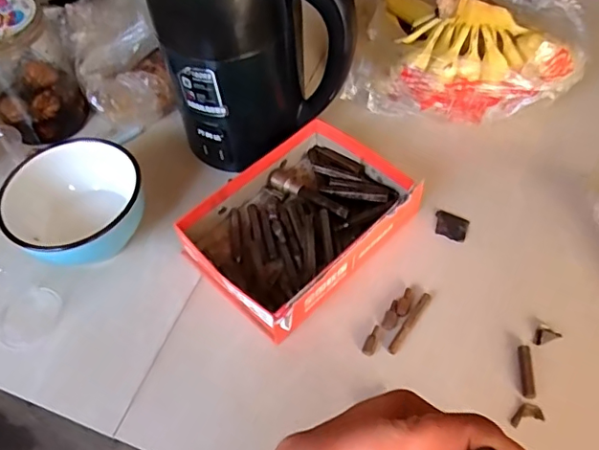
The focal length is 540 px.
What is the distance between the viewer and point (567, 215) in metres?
0.555

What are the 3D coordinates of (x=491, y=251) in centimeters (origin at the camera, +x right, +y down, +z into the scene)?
(19.4, 2.7, 54.2)

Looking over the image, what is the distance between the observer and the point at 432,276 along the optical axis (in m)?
0.534

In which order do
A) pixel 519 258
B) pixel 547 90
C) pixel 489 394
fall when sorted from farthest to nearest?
pixel 547 90 → pixel 519 258 → pixel 489 394

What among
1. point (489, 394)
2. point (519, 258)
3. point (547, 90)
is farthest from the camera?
point (547, 90)

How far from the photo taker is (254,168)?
57.1cm

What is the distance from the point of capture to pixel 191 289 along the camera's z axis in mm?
542

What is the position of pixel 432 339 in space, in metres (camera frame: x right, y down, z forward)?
(0.123, 0.106, 0.498)

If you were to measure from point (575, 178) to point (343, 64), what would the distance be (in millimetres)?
291

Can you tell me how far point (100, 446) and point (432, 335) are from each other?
650 mm

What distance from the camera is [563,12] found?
1.940ft

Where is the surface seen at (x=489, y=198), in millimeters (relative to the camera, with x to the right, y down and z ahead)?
(207, -29, 584)

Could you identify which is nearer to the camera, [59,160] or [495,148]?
[59,160]

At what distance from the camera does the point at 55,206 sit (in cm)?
57.6

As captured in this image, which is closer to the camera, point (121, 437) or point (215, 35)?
point (121, 437)

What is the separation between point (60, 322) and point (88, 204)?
0.139 metres

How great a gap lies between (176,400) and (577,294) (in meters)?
0.387

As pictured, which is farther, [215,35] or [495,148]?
[495,148]

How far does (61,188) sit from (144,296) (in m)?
0.151

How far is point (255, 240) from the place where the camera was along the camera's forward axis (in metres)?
0.556

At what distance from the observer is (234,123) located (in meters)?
0.576

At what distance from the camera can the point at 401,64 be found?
2.006 feet

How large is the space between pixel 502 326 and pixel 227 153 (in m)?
0.340
